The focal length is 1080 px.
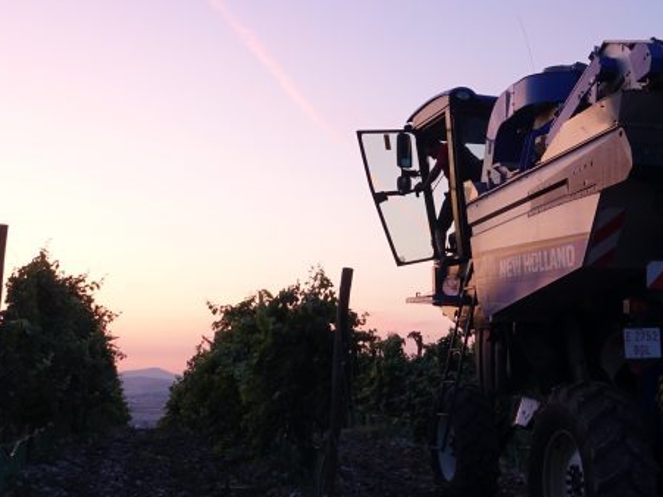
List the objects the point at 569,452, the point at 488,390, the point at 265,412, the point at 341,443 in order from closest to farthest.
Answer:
the point at 569,452
the point at 488,390
the point at 265,412
the point at 341,443

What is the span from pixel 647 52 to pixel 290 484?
820cm

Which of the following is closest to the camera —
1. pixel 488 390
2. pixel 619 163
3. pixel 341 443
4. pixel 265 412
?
pixel 619 163

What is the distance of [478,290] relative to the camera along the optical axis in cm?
1113

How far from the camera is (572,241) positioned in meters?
8.33

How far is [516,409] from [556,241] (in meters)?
3.29

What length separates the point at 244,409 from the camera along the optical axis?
51.2ft

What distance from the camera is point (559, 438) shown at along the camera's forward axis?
895 cm

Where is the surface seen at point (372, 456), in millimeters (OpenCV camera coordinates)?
(707, 3371, 17963)

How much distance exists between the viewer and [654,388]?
8.38 m

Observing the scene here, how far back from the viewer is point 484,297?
10824 mm

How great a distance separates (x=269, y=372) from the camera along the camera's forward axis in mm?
14586

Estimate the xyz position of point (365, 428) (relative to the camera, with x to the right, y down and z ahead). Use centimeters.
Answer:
(81, 402, 2471)

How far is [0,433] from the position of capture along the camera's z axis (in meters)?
16.5

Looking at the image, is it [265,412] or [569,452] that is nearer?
[569,452]

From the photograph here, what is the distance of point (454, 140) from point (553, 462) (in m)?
4.81

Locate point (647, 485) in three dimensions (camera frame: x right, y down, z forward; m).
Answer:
(2.32, 1.75, 7.84)

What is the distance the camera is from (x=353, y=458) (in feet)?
57.0

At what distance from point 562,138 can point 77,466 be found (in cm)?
1024

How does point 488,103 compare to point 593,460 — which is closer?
point 593,460

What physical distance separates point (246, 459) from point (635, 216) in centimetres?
937

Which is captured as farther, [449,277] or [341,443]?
[341,443]

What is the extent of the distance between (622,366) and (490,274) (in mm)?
2001
